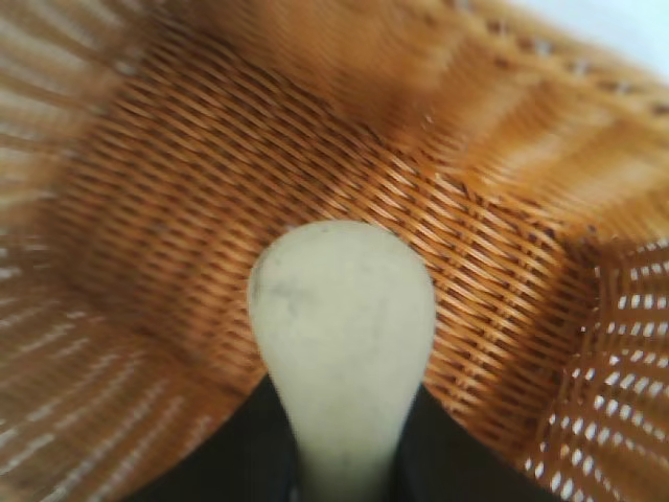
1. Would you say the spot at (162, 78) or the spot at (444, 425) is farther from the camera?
spot at (162, 78)
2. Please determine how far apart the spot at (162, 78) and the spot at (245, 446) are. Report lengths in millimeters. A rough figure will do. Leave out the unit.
174
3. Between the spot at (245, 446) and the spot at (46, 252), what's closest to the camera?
spot at (245, 446)
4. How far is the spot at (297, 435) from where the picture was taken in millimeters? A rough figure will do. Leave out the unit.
80
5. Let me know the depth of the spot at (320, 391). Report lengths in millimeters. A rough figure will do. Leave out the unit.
77
